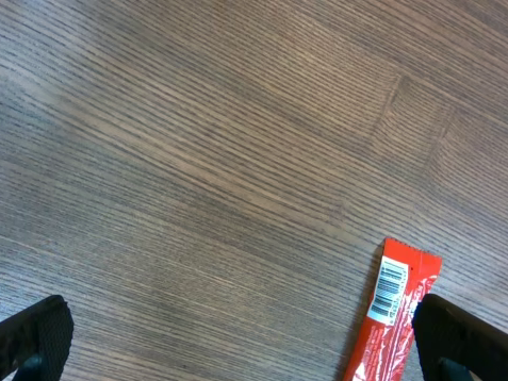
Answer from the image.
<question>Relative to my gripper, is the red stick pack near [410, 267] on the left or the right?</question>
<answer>Right.</answer>
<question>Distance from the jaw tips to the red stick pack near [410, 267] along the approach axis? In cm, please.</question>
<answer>Roughly 7.5 cm.</answer>
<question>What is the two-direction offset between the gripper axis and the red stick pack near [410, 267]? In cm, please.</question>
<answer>8.8 cm to the right, 4.3 cm down.</answer>
